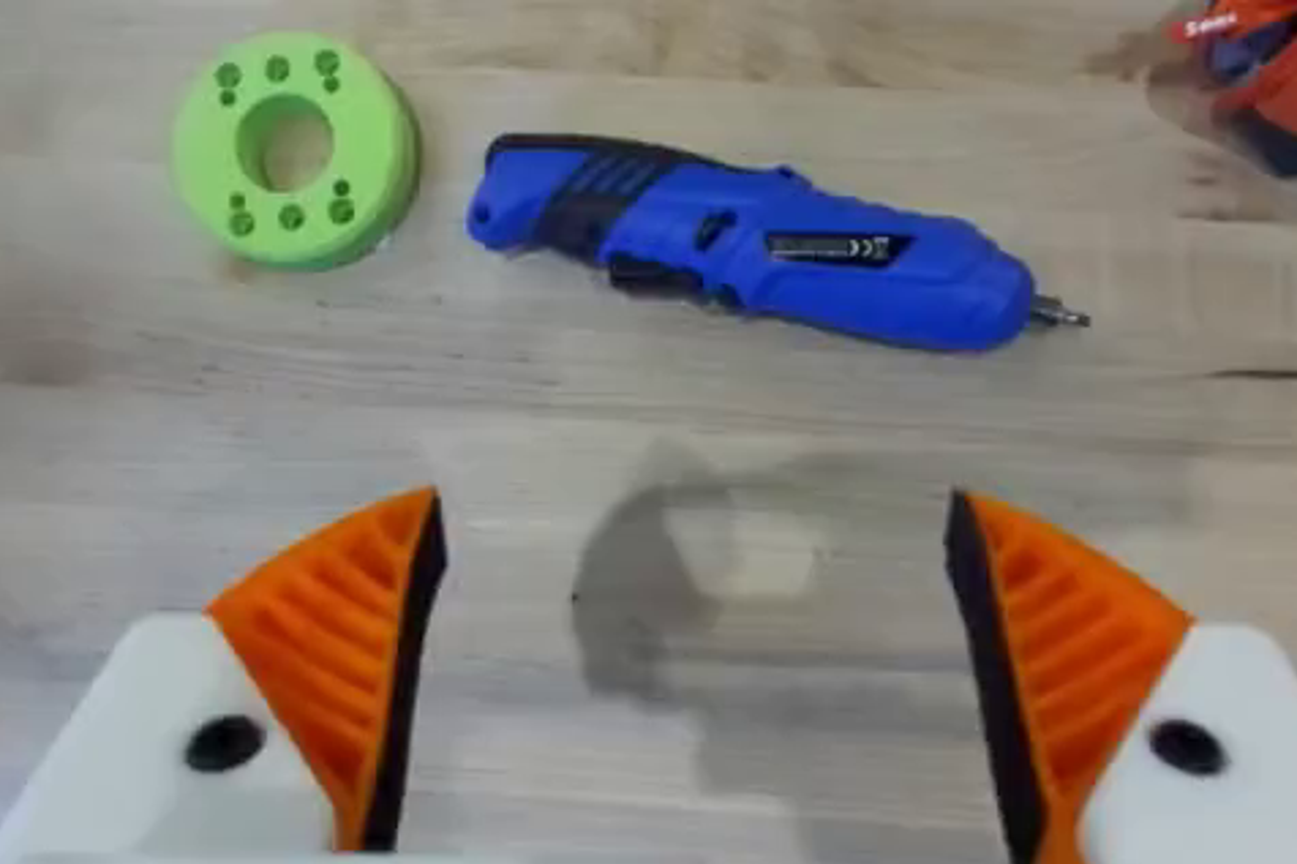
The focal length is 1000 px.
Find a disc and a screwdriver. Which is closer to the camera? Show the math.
Disc: pixel (301, 151), depth ≈ 39.1 cm
Screwdriver: pixel (747, 246), depth ≈ 34.4 cm
Depths: 34.4 < 39.1
Closer: screwdriver
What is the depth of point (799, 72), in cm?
38.8
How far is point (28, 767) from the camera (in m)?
0.391
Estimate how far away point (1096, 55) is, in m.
0.384
